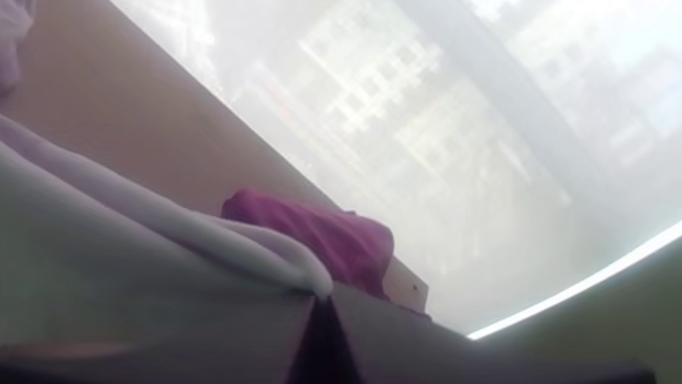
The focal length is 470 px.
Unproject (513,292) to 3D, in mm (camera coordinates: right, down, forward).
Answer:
(303, 178, 780)

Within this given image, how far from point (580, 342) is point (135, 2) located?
981mm

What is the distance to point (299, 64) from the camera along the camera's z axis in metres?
0.659

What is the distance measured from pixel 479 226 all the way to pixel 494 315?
0.208 meters

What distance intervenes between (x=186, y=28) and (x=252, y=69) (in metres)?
0.125

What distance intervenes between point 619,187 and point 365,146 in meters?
0.394

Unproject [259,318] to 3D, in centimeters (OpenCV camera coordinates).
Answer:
(-1.3, 2.1, 7.5)

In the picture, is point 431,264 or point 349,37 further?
point 431,264

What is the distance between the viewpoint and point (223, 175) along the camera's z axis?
42.3 cm

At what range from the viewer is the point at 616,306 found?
0.713 m

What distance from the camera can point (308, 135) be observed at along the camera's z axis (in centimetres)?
72.0

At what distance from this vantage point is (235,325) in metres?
0.070

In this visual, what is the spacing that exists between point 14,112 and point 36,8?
0.426 feet

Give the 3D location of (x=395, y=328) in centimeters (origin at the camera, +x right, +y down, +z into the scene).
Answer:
(0.8, 2.0, 6.7)

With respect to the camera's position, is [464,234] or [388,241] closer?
[388,241]

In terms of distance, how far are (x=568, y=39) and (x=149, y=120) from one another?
50.2 centimetres

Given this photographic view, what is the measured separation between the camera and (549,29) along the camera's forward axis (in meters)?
0.537

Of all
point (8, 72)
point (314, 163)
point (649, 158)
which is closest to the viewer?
point (8, 72)

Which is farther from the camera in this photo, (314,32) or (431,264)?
(431,264)

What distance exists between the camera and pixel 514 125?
0.621 metres

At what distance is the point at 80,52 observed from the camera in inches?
14.66

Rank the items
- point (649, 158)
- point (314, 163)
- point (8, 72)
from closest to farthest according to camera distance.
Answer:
point (8, 72) → point (649, 158) → point (314, 163)

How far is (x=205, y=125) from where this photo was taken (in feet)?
1.439
